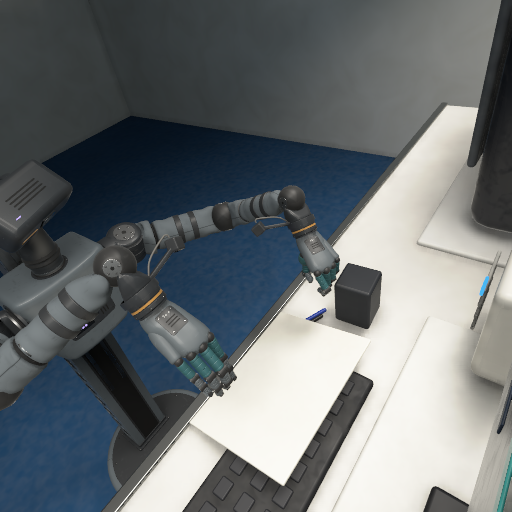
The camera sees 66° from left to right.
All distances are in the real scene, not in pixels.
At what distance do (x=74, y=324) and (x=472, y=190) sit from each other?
4.181ft

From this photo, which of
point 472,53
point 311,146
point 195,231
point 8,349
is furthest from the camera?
point 311,146

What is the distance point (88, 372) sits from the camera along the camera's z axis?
1186 mm

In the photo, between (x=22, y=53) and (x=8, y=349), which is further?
(x=22, y=53)

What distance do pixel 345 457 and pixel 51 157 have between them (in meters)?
4.682

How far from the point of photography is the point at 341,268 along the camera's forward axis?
115.1 cm

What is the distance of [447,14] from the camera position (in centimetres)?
244.7

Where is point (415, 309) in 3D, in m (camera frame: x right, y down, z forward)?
(0.407, 0.136, 0.998)

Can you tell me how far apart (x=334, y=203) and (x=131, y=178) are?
1.981 m

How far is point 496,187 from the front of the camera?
3.395 ft

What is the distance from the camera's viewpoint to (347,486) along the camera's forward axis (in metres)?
0.712

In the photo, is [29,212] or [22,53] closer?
[29,212]

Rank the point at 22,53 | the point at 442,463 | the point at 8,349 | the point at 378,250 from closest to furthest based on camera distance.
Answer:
the point at 8,349 → the point at 442,463 → the point at 378,250 → the point at 22,53

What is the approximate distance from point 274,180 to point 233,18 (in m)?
1.442

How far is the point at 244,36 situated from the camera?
3389 mm

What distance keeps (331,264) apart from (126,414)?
96.6 centimetres

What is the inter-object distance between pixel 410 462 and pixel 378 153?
9.749ft

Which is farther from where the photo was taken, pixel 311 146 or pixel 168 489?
pixel 311 146

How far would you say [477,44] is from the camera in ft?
8.037

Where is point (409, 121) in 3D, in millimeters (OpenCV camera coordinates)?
(1174, -1029, 2994)

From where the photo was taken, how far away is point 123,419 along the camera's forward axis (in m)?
1.373

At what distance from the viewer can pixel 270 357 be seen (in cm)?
93.1

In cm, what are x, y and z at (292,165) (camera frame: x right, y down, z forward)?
(31.9, -79.0, 341.9)
